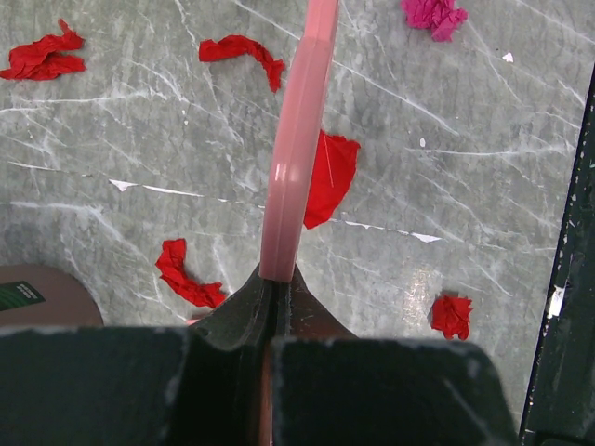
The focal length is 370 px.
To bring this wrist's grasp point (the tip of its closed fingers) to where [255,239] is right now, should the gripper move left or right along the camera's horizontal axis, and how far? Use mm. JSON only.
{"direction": "left", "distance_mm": 34}

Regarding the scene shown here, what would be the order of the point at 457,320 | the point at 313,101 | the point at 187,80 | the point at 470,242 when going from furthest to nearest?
the point at 187,80 > the point at 470,242 > the point at 457,320 > the point at 313,101

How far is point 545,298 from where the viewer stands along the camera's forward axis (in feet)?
1.067

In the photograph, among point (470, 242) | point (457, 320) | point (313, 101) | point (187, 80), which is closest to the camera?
point (313, 101)

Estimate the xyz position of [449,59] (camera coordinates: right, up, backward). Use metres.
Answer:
(0.140, 0.152, -0.330)

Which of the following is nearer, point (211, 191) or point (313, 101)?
point (313, 101)

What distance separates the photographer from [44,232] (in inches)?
14.71

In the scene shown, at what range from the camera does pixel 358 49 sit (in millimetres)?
339

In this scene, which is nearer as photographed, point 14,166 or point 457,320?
point 457,320

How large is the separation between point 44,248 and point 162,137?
17.1 cm

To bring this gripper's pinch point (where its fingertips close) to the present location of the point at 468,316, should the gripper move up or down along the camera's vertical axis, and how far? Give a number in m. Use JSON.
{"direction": "down", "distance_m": 0.061}

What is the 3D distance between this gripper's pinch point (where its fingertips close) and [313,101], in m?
0.071

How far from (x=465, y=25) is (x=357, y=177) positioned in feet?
0.553

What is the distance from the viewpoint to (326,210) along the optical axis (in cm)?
33.9

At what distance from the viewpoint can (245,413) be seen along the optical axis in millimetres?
64

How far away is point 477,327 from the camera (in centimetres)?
33.1

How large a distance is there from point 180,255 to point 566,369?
370mm

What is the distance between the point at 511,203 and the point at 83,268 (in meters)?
0.420

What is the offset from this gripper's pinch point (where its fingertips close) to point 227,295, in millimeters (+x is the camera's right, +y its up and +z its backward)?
(-61, -50, -205)

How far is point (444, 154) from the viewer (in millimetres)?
332

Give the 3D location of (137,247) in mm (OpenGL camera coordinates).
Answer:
(-160, -22, -364)

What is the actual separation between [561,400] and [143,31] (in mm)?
526

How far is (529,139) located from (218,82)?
294mm

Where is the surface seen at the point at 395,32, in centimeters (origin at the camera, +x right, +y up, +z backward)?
(9.2, 17.9, -33.5)

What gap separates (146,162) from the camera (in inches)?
14.23

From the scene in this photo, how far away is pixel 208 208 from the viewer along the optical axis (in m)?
0.356

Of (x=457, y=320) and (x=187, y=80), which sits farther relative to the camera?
(x=187, y=80)
